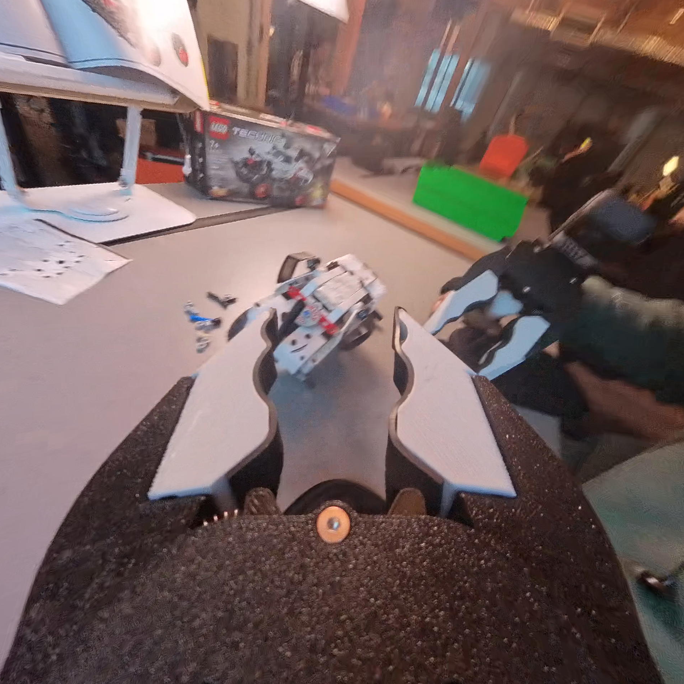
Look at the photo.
(1) Find the depth of the spot at (x=70, y=225). Answer in m.
Solution: 0.4
(2) When you look at this picture and think about how far things are from the camera, which would you say is nearer, the spot at (x=380, y=491) or the spot at (x=540, y=177)?
Solution: spot at (x=380, y=491)
(3) Tell me the distance between the camera and the spot at (x=179, y=149). Answer in m.
Solution: 1.9
(4) Say the depth of the spot at (x=144, y=164). Answer in m.
Solution: 1.8
(5) From this vantage point, how far off is the spot at (x=645, y=55) (m)?
Solution: 3.8
(6) Estimate, in the real 3D scene, the distance from the spot at (x=20, y=335) to the spot at (x=144, y=164). Answer in m.
Solution: 2.1
(7) Please estimate how far the spot at (x=645, y=55) lies from the spot at (x=540, y=177). Answer in m.
Solution: 2.6
(8) What distance separates the spot at (x=179, y=149) from the spot at (x=70, y=225) (m)?
Solution: 2.1
